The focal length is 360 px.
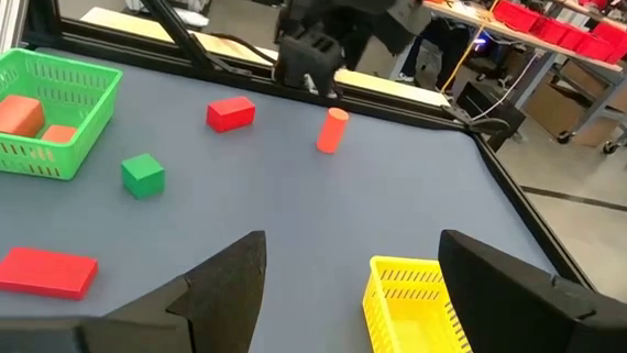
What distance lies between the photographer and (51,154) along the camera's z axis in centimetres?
32.0

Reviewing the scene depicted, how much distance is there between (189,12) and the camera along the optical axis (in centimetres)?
254.0

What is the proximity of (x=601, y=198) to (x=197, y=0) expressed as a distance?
10.834 ft

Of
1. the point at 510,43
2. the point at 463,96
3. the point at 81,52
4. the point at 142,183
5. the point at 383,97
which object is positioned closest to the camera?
the point at 142,183

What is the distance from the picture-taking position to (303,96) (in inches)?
23.26

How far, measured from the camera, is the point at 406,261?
316 millimetres

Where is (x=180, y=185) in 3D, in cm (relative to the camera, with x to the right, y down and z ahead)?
(-14.2, 1.0, 38.3)

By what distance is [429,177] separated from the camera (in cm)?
52.9

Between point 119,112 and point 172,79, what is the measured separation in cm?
11.5

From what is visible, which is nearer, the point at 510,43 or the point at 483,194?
the point at 483,194

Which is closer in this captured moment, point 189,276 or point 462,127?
point 189,276

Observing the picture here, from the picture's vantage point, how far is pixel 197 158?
1.380 feet

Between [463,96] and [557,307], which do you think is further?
[463,96]

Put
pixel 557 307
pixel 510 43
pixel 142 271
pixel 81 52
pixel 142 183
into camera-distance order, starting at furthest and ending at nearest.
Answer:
pixel 510 43, pixel 81 52, pixel 142 183, pixel 142 271, pixel 557 307

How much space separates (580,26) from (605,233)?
1.647m

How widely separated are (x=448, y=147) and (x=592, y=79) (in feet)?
10.860

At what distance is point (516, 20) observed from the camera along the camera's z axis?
2.375 m

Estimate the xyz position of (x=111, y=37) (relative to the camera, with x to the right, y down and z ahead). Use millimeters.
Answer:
(-313, -215, 554)

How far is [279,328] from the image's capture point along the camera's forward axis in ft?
0.970

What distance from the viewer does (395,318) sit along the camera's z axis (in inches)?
13.07

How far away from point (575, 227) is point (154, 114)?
256.3cm

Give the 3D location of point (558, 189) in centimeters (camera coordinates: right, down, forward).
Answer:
(173.2, 9.3, 247.2)

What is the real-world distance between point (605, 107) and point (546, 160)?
30.91 inches
